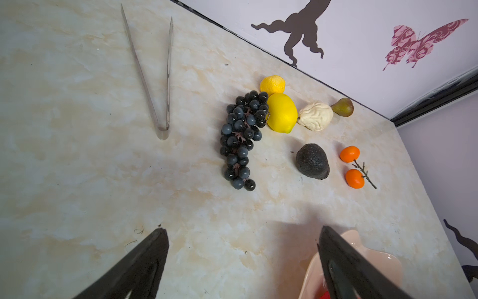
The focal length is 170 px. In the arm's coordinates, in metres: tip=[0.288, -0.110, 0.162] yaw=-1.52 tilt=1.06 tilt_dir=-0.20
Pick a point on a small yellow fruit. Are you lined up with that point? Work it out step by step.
Small yellow fruit: at (282, 110)
Spot straight below the gripper: (191, 246)
Offset right in the image ≈ 0.131 m
Offset up in the image ≈ 0.210 m
Image right, in the arm's axes = (cos(yaw), sin(yaw)) = (cos(-1.52), sin(-1.52)) = (0.051, -0.999)
Image up, in the arm's axes = (-sin(yaw), cos(yaw)) = (0.999, 0.051)
Move = offset right × image right + offset up × image up = 0.131 × (0.051, -0.999) + 0.210 × (0.999, 0.051) = (0.216, -0.120) m
New position = tip + move = (0.288, -0.110) + (0.216, -0.120) = (0.504, -0.230) m
Length of the move = √(0.216² + (-0.120)²) = 0.247 m
Lined up (within 0.02 m)? 0.247 ≥ 0.02, so no
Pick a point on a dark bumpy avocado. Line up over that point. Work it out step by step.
Dark bumpy avocado: at (311, 161)
Spot straight below the gripper: (191, 246)
Offset right in the image ≈ 0.189 m
Offset up in the image ≈ 0.126 m
Image right, in the arm's axes = (cos(yaw), sin(yaw)) = (cos(-1.52), sin(-1.52)) = (0.051, -0.999)
Image up, in the arm's axes = (-sin(yaw), cos(yaw)) = (0.999, 0.051)
Move = offset right × image right + offset up × image up = 0.189 × (0.051, -0.999) + 0.126 × (0.999, 0.051) = (0.136, -0.182) m
New position = tip + move = (0.288, -0.110) + (0.136, -0.182) = (0.424, -0.292) m
Length of the move = √(0.136² + (-0.182)²) = 0.227 m
Lined up before the move (within 0.02 m)? 0.227 ≥ 0.02, so no
